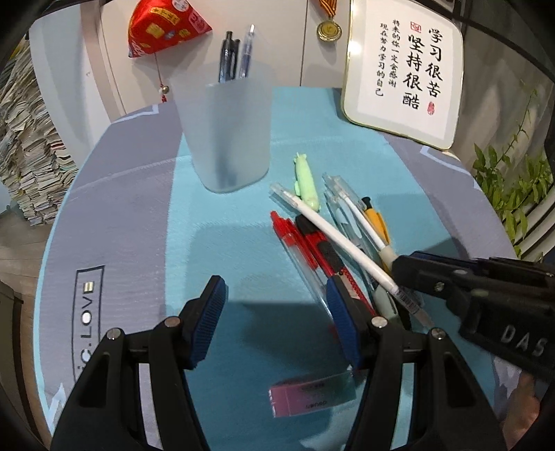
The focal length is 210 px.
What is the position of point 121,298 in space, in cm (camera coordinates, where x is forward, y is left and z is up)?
(11.8, 11.5, -5.3)

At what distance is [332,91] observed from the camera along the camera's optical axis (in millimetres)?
320

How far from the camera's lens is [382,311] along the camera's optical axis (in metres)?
0.12

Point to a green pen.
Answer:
(305, 180)

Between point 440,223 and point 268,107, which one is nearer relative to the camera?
point 268,107

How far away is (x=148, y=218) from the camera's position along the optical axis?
15.7 centimetres

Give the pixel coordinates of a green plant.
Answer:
[513,194]

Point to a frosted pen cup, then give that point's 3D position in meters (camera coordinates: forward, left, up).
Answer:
[221, 138], at (0.131, 0.039, 0.059)

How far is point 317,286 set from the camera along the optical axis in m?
0.13

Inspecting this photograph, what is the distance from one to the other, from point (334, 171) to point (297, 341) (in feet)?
0.50

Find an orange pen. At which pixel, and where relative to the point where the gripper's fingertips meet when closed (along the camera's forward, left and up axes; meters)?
(376, 220), offset (0.024, -0.077, 0.039)

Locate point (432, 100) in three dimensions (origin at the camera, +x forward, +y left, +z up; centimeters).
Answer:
(20.5, -22.0, 18.1)

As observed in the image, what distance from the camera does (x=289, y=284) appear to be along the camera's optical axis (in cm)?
13.4

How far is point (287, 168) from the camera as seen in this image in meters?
0.20

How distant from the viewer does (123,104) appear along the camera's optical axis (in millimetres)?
414

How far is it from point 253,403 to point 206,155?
0.17 m

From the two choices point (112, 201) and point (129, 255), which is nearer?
point (129, 255)

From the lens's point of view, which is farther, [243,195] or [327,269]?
[243,195]

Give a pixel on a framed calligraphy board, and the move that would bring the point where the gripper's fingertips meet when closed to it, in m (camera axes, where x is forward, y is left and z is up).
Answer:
[405, 69], offset (0.061, -0.173, 0.249)

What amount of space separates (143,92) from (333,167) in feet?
1.86

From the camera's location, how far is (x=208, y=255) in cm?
14.3

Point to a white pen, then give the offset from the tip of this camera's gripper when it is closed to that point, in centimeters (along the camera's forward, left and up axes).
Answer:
(333,236), offset (0.8, -3.7, 2.8)

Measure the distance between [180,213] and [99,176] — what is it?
0.489 feet
